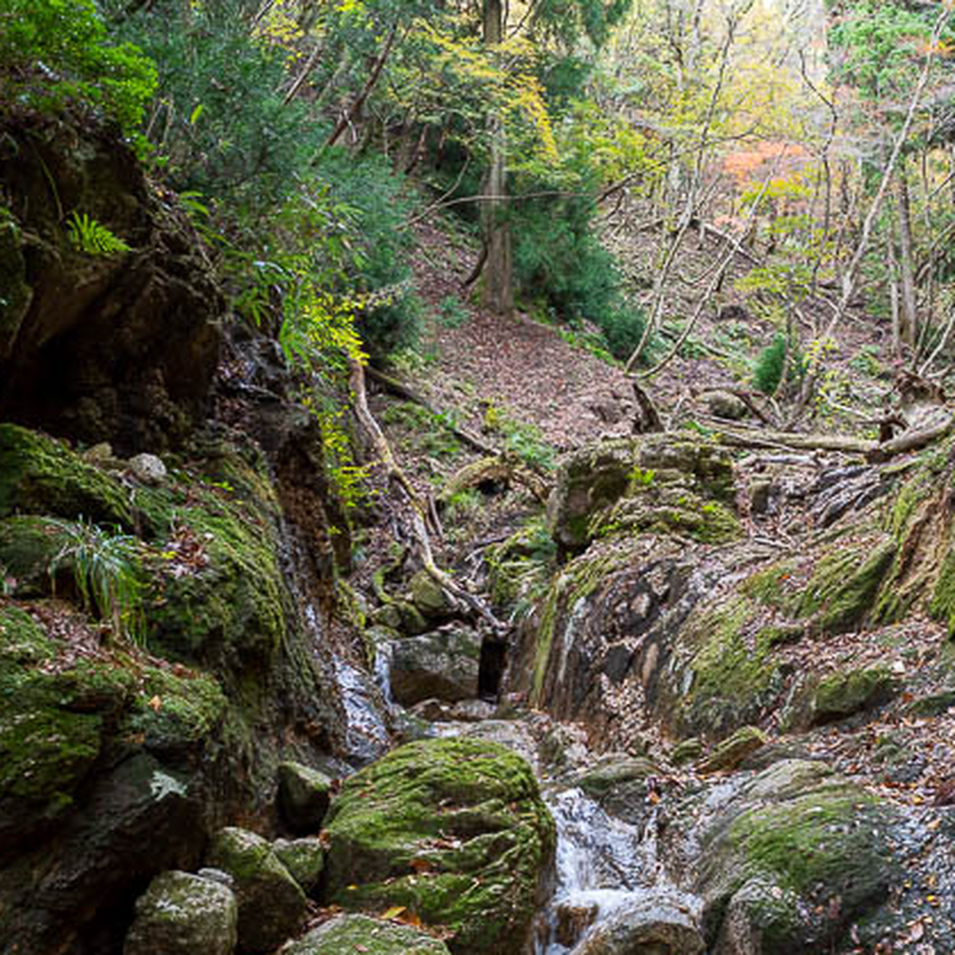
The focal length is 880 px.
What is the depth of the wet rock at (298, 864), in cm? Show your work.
Edges: (311, 836), (311, 895)
Physical size ≈ 33.3 cm
Size in the image = 895 - 836 = 59 px
Depth = focal length × physical size / size in the image = 880 × 33.3 / 59 = 496.7 cm
